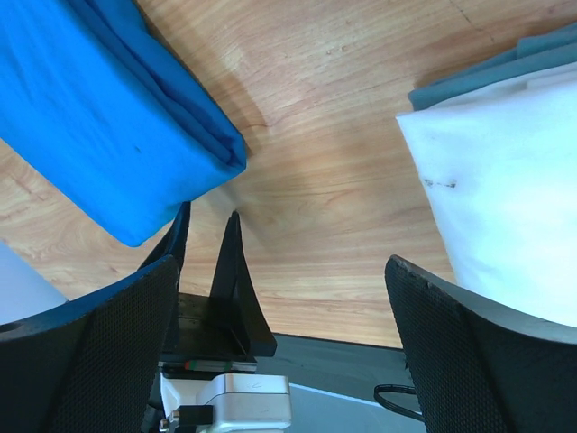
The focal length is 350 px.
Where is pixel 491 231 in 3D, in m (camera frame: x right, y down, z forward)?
(0.103, 0.008, 0.172)

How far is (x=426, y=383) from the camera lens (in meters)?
0.11

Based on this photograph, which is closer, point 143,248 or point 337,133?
point 337,133

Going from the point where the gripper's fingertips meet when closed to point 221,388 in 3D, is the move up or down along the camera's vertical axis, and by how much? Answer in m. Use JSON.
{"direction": "down", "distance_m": 0.062}

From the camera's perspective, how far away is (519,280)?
0.18 m

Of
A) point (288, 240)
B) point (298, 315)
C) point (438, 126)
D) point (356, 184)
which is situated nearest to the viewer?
point (438, 126)

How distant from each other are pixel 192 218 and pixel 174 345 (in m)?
0.16

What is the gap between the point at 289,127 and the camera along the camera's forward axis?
0.22m

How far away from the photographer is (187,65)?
0.738 feet

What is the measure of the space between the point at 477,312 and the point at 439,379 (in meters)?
0.03

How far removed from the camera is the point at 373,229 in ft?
0.82

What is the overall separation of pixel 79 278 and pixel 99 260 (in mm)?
151

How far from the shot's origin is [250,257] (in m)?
0.34

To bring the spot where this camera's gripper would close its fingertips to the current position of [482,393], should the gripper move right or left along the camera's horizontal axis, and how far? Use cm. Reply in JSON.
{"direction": "right", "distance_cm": 4.5}

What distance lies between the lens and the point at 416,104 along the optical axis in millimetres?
168

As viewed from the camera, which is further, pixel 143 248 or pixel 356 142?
pixel 143 248

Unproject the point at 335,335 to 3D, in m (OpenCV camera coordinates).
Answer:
(0.055, 0.128, 0.372)

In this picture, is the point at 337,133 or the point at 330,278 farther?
the point at 330,278

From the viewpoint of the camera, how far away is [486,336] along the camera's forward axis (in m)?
0.07

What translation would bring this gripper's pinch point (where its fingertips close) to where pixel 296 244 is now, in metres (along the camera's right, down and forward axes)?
(0.011, 0.004, 0.150)

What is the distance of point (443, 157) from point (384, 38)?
6.3cm

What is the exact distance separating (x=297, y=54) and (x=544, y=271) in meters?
0.17

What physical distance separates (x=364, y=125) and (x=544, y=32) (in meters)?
0.09

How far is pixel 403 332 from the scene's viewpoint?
0.13 metres

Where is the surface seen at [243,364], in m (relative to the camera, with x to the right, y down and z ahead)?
(-0.027, 0.098, 0.227)

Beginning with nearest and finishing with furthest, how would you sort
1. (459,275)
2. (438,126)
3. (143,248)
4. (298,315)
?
(438,126) → (459,275) → (298,315) → (143,248)

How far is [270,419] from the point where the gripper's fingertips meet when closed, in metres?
0.08
